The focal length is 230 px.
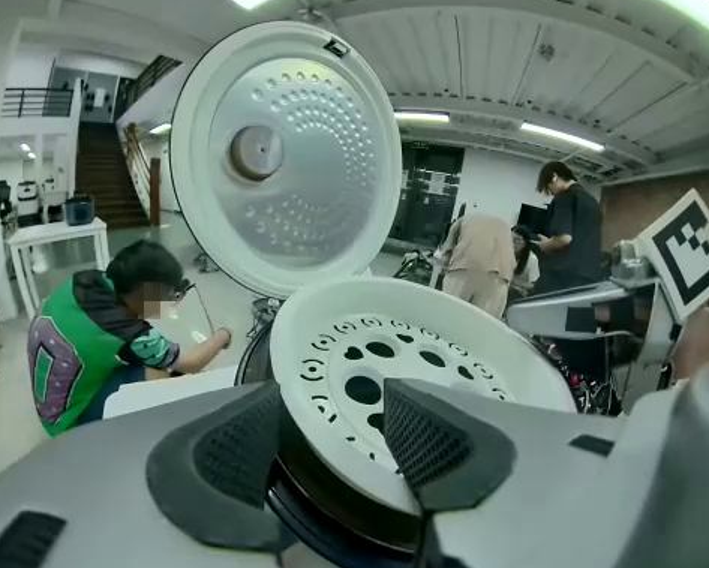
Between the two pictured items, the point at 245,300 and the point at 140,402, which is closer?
the point at 140,402

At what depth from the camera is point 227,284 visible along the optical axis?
2268 millimetres

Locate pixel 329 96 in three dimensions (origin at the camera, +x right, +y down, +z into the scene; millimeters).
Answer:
(-21, -184, 180)

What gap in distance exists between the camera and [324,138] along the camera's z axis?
19.5 cm

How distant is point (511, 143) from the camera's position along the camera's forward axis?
3351 millimetres

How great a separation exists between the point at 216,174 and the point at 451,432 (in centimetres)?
18.9

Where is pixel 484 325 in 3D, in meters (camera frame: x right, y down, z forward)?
(0.108, 0.035, 0.176)

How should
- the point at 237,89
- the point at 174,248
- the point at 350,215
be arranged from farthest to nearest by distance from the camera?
the point at 174,248, the point at 350,215, the point at 237,89

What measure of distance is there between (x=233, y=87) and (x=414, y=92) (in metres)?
3.842

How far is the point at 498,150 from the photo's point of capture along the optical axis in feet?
11.600

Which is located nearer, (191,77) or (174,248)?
(191,77)

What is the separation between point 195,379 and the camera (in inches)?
12.99

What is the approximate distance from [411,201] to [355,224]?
479.3 centimetres

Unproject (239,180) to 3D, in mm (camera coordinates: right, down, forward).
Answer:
(-86, -78, 147)

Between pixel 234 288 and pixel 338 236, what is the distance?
2328 millimetres

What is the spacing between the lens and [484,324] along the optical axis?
0.580ft

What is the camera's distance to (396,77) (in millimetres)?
2353

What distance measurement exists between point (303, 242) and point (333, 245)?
0.043 meters

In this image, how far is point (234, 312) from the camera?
1.853 m

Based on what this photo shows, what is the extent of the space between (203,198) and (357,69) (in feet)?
0.689

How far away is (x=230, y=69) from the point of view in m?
0.103

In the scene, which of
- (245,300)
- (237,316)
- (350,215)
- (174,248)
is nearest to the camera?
(350,215)

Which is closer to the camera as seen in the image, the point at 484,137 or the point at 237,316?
the point at 237,316
